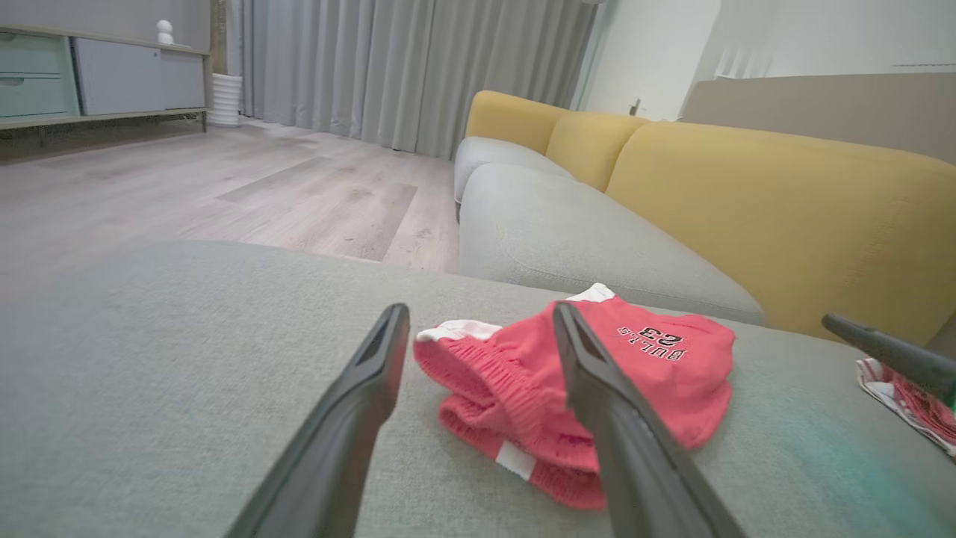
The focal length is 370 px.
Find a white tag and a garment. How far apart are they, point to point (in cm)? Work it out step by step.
White tag: at (512, 458), depth ≈ 20.3 cm
Garment: at (496, 363), depth ≈ 18.6 cm
Offset in the image plane ≈ 5.8 cm
Depth offset = 20.3 − 18.6 = 1.7 cm
Straight-line distance = √(offset in the image plane² + depth offset²) = √(5.8² + 1.7²) = 6.0 cm
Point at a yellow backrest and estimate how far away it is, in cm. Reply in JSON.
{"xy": [815, 215], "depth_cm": 68.1}
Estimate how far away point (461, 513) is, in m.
0.17
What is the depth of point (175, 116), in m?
2.48
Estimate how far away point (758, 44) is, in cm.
155.2
